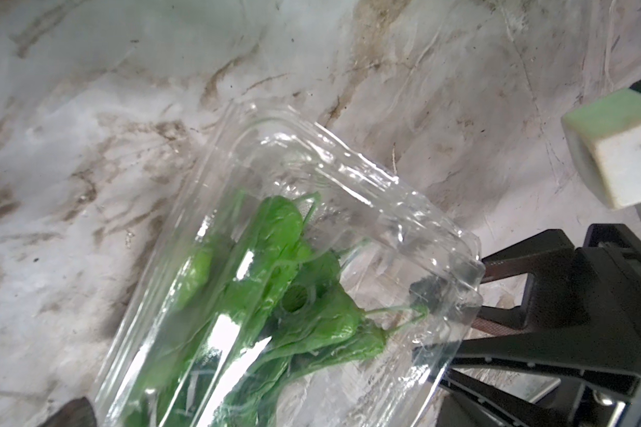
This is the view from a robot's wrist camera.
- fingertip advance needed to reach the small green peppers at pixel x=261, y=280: 0.044 metres
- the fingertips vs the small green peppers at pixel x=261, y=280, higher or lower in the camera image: lower
